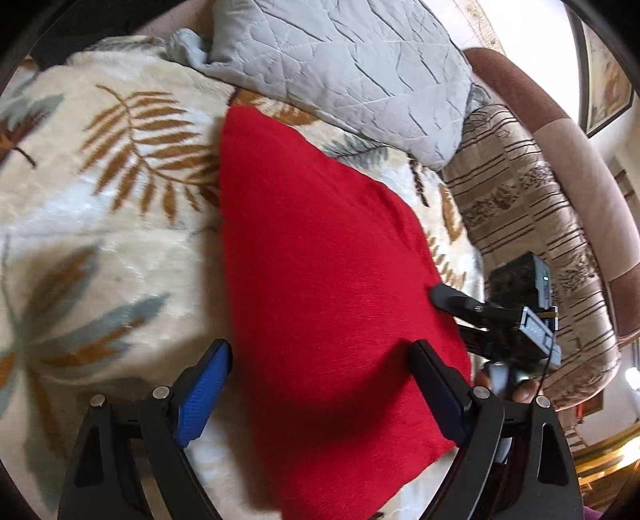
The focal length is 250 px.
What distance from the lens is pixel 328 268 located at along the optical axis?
0.109 metres

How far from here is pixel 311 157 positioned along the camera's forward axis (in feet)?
0.550

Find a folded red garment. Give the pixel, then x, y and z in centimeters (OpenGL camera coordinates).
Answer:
(320, 260), at (0.1, 0.6, -11.0)

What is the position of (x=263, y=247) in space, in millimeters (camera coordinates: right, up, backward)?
(-26, 13, -112)

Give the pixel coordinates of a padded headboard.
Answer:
(579, 180)

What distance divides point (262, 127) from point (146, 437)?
185 mm

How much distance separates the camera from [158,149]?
13.1 centimetres

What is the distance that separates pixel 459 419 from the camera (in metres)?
0.061

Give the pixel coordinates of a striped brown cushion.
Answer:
(532, 223)

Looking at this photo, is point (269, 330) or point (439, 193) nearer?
point (269, 330)

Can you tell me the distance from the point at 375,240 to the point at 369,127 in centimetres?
26.4

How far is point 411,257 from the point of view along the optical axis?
17.7 cm

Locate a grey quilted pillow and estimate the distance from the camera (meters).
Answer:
(340, 67), 0.209 meters

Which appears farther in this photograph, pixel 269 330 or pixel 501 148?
pixel 501 148

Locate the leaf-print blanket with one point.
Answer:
[100, 239]

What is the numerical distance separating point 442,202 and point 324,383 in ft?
1.452

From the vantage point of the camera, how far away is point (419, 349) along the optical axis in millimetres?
101

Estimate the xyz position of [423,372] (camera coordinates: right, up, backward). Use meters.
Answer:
(0.046, -0.043, -0.095)

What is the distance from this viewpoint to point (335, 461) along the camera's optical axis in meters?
0.084

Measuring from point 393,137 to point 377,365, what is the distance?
373 millimetres

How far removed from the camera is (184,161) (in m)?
0.144

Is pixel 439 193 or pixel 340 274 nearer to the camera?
pixel 340 274
